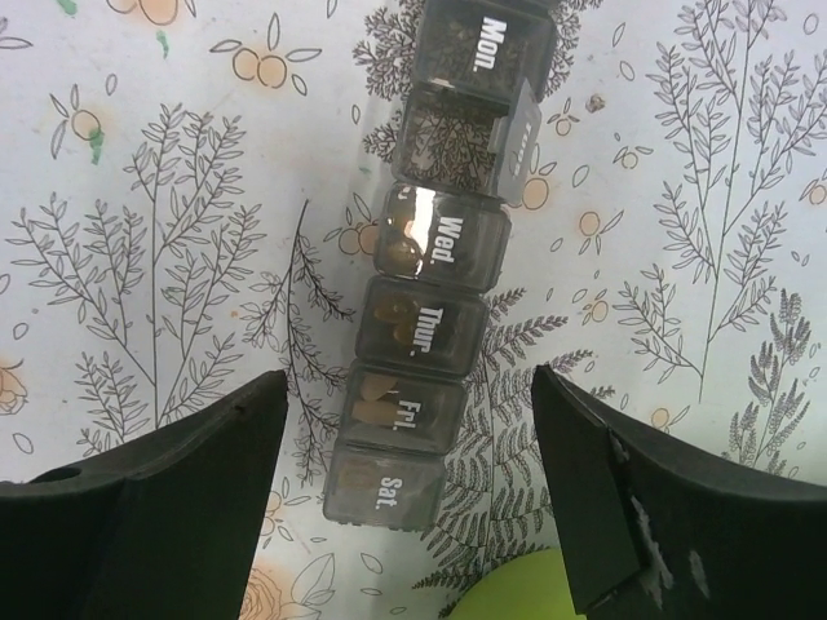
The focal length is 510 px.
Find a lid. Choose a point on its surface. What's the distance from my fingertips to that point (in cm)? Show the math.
Where the fingertips would meet: pixel (409, 381), depth ≈ 14.9 cm
Lid: pixel (375, 487), depth ≈ 16.9 cm
Ahead = object depth - fingertip depth = 16.9 - 14.9 = 2.0 cm
Right of the fingertips ≈ -1.2 cm
Down from the fingertips ≈ 3.8 cm
Straight-line distance = sqrt(ahead^2 + right^2 + down^2) = sqrt(2.0^2 + (-1.2)^2 + 3.8^2) = 4.5 cm
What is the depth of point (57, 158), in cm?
15.4
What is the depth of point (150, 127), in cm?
15.6
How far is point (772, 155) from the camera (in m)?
0.191
